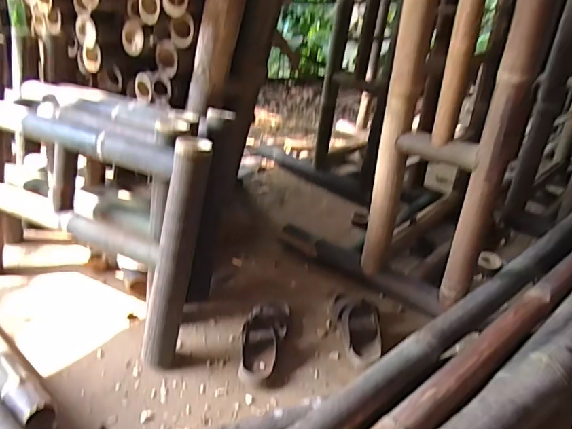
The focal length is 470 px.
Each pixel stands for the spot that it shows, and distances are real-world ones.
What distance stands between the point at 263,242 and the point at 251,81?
0.498 metres

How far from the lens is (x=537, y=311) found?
1.073 m

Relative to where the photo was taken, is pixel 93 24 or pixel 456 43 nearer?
pixel 456 43

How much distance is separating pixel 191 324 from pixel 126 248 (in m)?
0.278

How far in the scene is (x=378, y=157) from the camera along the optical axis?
1196 mm

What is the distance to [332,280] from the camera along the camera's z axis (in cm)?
136.8

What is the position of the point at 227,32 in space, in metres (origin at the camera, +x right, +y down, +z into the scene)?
(-0.141, -0.441, 1.146)

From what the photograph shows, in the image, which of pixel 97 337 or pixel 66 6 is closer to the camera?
pixel 97 337

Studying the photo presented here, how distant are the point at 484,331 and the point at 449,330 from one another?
111 mm

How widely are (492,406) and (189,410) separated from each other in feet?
1.964

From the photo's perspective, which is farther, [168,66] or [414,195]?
[414,195]

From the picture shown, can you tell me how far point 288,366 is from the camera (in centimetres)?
106.5

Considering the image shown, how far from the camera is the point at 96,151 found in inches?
39.92

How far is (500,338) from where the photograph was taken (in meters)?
1.003

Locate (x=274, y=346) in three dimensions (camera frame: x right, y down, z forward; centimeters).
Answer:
(-2.6, 29.4, 105.1)

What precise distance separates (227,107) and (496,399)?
982 millimetres

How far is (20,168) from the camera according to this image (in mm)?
1390

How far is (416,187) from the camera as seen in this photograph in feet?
5.849

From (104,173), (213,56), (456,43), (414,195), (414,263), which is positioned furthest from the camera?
(414,195)

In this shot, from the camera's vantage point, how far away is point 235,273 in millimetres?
1375

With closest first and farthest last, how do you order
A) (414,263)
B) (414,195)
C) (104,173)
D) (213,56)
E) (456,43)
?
(456,43) < (213,56) < (104,173) < (414,263) < (414,195)

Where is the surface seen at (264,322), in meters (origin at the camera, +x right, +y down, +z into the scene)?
(-0.051, 0.259, 1.127)

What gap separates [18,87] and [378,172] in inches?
40.82
